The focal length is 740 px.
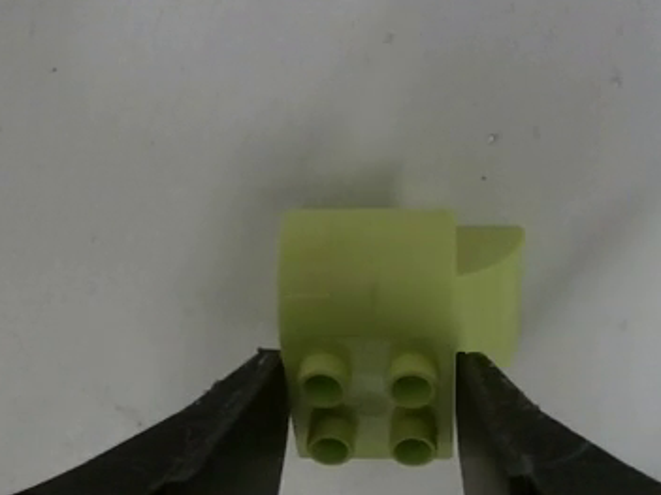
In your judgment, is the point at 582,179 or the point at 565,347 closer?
the point at 582,179

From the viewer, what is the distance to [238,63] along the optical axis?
0.14 metres

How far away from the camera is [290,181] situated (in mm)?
157

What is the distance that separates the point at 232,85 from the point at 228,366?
0.07 metres

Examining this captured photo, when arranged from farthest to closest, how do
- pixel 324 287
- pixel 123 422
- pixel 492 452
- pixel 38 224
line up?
pixel 123 422 > pixel 38 224 > pixel 324 287 > pixel 492 452

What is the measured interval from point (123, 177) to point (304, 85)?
0.148 feet

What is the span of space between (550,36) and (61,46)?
0.09 meters

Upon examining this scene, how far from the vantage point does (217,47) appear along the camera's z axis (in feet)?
0.47

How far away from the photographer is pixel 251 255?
0.553ft

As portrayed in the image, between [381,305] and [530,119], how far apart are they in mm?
49

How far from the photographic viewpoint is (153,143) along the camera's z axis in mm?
156

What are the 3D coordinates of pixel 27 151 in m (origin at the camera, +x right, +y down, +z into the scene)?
(-0.063, -0.020, 0.160)

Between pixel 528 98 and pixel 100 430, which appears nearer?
pixel 528 98

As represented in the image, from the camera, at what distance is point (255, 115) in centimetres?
15.0

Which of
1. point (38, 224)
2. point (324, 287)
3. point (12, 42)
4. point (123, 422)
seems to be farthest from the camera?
point (123, 422)

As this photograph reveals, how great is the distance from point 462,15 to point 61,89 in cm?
8.0

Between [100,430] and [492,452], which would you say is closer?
[492,452]

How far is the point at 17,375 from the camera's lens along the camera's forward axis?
0.649ft

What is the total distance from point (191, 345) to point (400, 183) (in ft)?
0.23

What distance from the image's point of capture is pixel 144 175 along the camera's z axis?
0.16 metres

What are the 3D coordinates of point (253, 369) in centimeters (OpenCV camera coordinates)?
(-1.4, 2.2, 13.2)

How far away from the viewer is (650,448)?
18.8cm

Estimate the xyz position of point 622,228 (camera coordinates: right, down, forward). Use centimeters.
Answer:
(6.3, -0.4, 15.3)
